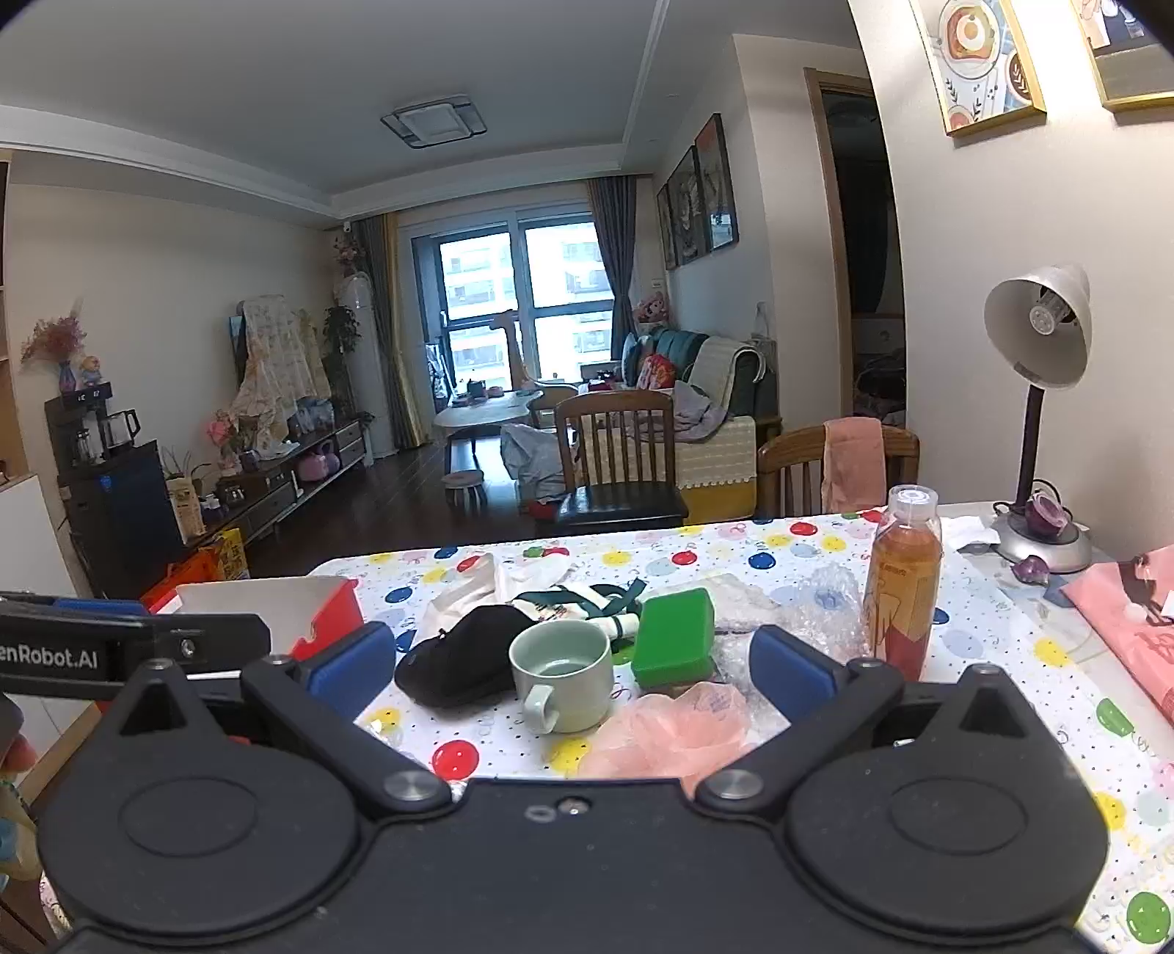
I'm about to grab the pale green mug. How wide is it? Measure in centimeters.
8.0cm or so.

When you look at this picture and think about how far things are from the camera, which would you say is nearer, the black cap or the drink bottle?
The drink bottle is closer.

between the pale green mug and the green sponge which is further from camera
Looks like the green sponge.

